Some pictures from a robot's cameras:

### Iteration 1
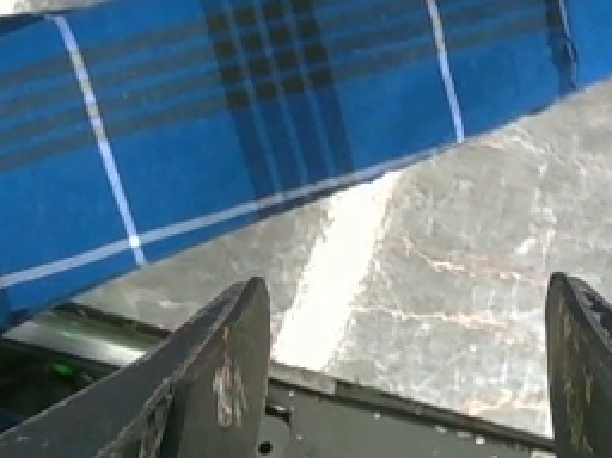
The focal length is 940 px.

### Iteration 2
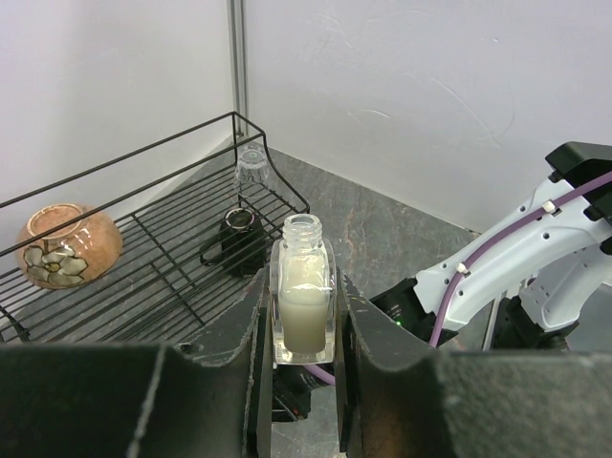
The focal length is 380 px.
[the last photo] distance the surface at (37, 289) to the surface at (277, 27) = 27.1 inches

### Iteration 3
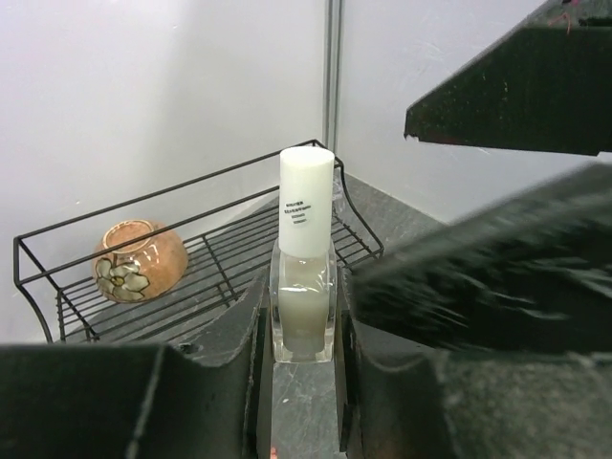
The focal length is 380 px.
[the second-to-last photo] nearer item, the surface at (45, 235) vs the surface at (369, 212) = The surface at (45, 235)

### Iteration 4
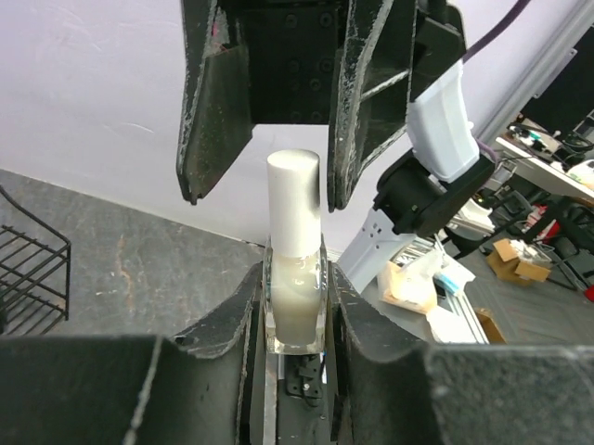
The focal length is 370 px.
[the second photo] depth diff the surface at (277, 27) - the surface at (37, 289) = 7.5 inches

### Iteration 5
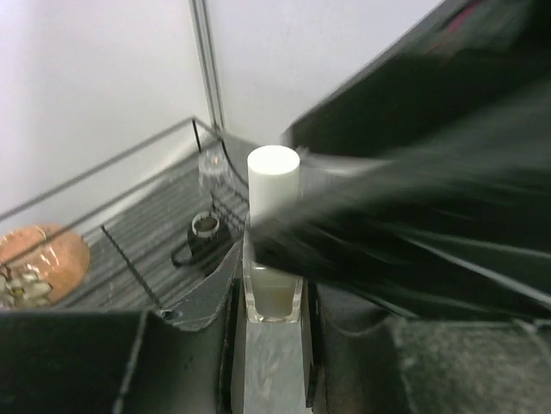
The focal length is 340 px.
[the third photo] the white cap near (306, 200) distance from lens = 4.1 inches

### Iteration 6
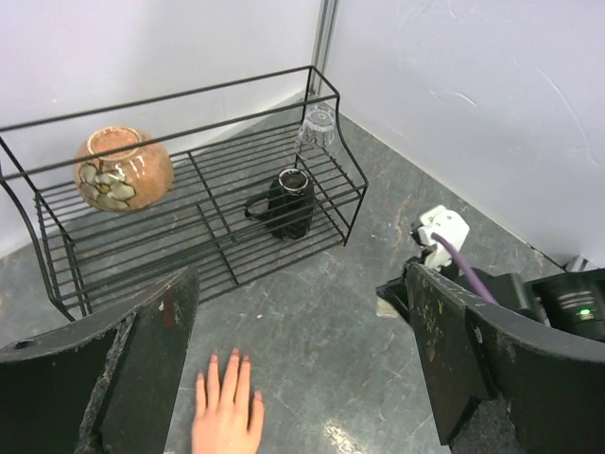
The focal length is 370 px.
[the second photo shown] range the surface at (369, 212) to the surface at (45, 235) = 23.8 inches
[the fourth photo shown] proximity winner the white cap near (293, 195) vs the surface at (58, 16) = The white cap near (293, 195)
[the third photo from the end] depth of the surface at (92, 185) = 31.4 inches
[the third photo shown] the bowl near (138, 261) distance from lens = 19.1 inches
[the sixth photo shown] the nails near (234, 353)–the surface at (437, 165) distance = 23.6 inches
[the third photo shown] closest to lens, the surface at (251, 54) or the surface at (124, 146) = The surface at (124, 146)
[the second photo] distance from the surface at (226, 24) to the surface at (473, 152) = 23.9 inches
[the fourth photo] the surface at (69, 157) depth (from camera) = 29.7 inches
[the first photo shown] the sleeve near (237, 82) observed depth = 13.0 inches
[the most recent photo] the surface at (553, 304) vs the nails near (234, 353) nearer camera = The surface at (553, 304)
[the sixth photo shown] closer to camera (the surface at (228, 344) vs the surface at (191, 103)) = The surface at (228, 344)
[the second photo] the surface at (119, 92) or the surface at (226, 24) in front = The surface at (119, 92)
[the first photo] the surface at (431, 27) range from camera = 13.5 inches
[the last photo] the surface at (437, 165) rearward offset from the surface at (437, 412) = 28.8 inches
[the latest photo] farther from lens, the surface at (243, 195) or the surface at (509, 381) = The surface at (243, 195)
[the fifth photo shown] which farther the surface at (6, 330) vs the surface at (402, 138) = The surface at (402, 138)
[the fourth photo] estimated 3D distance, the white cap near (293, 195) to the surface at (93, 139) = 30.7 inches
